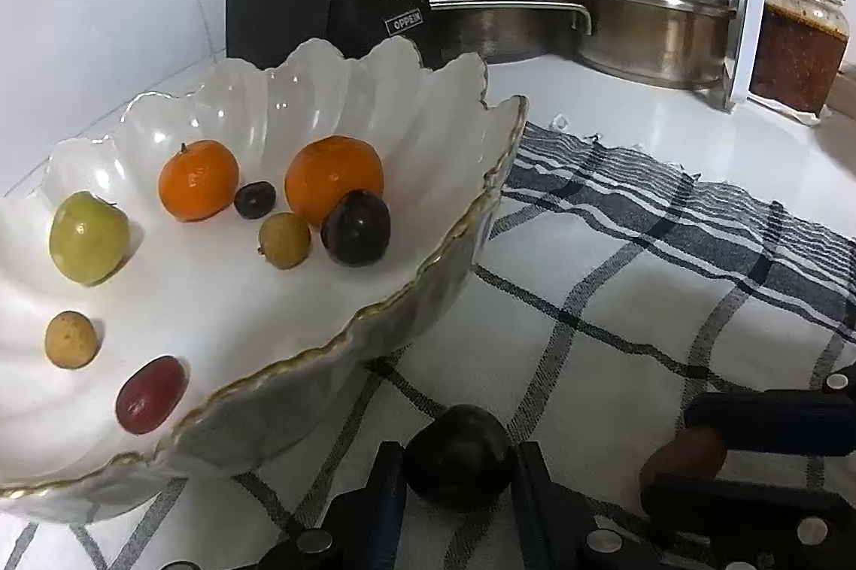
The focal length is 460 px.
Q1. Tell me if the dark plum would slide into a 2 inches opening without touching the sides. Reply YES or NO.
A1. YES.

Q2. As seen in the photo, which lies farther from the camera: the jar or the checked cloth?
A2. The jar.

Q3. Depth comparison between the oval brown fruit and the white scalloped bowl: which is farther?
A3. The oval brown fruit.

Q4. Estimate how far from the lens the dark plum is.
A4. 4.4 inches.

